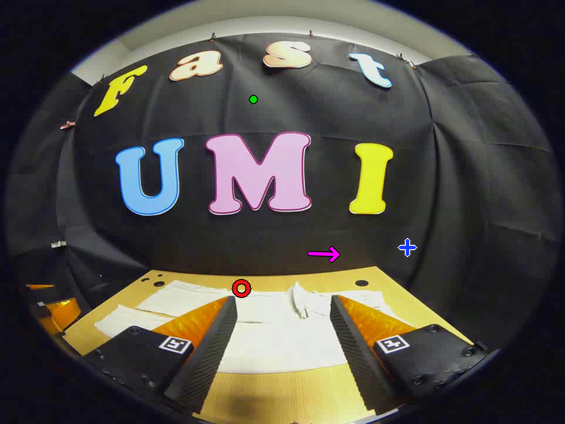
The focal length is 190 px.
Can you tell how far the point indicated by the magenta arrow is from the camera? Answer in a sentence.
It's roughly 74.3 centimeters from the lens.
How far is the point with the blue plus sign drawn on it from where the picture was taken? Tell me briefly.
Somewhere near 76.3 centimeters.
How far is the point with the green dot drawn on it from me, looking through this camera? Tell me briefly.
55.2 centimeters or so.
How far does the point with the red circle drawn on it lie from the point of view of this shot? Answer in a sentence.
The point with the red circle drawn on it sits about 64.6 centimeters away.
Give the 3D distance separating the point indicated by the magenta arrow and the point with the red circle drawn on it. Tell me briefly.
~41.7 centimeters
